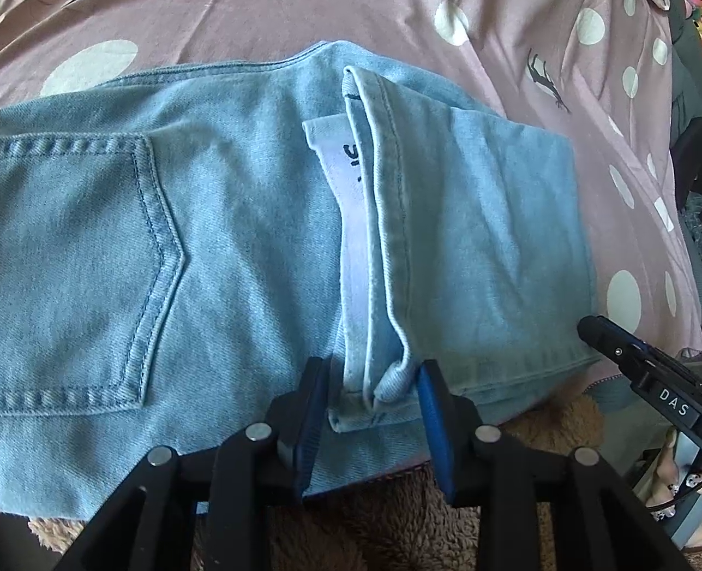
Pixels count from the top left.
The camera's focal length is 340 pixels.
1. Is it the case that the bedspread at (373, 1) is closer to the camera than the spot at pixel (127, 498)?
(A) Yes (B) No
(B) No
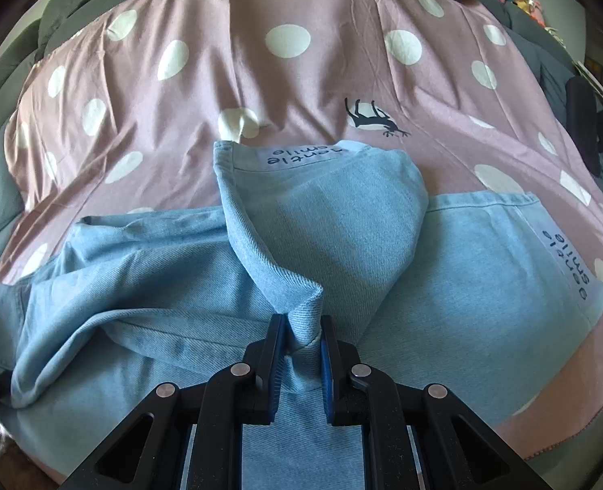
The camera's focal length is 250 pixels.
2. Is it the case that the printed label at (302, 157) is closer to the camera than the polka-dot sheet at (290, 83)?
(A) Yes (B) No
(A) Yes
